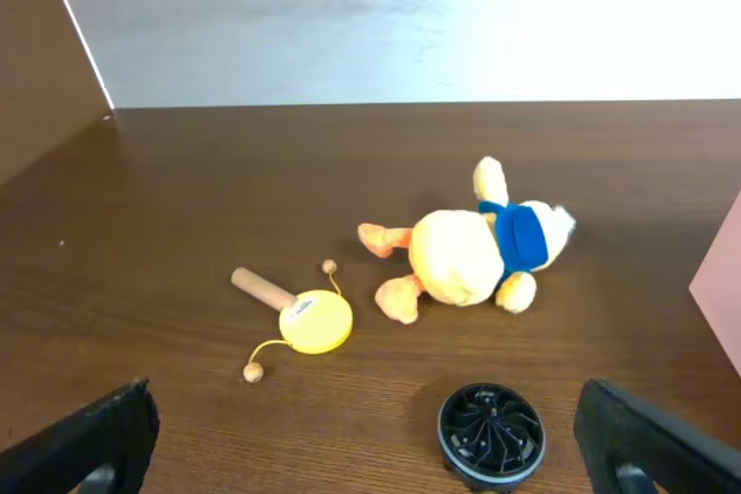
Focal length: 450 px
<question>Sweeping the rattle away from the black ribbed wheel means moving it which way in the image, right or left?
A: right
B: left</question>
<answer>B</answer>
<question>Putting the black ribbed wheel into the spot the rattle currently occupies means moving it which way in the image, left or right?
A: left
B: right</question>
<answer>A</answer>
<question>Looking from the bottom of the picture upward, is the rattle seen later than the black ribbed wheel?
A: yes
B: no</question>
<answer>A</answer>
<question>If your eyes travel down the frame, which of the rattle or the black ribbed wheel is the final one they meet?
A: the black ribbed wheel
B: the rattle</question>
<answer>A</answer>
